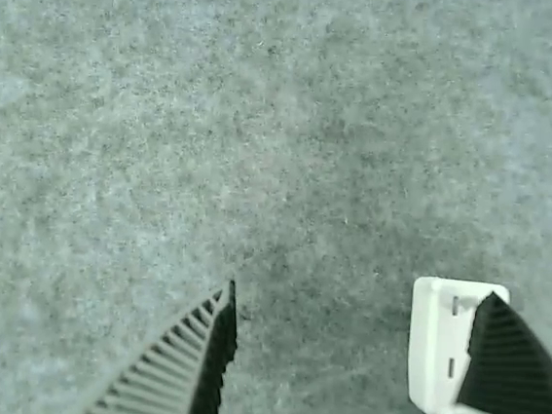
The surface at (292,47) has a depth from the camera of 19 centimeters.
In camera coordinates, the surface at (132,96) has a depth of 18 centimeters.
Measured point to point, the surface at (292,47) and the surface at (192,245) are 9 centimeters apart.
